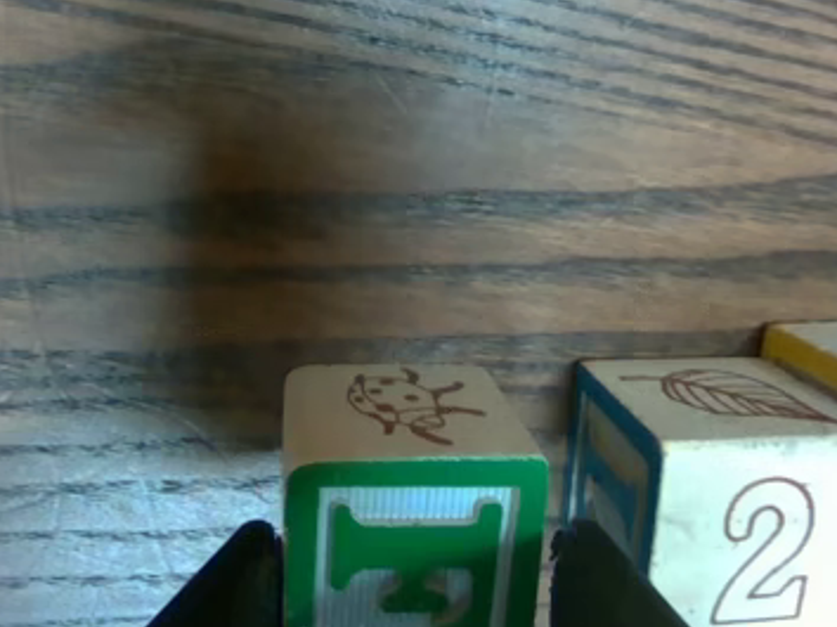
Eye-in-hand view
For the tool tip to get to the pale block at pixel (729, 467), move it 0.039 m right, 0.014 m up and 0.001 m forward.
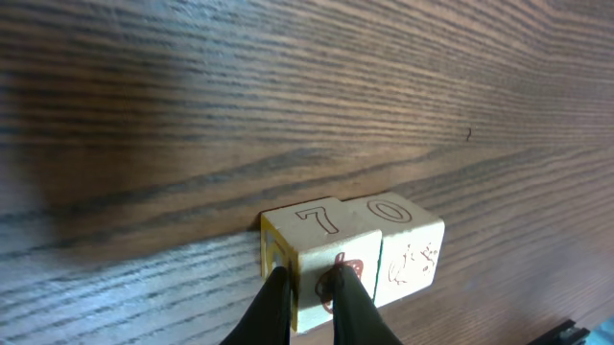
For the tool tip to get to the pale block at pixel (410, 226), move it 0.037 m right, 0.007 m up and 0.019 m forward.
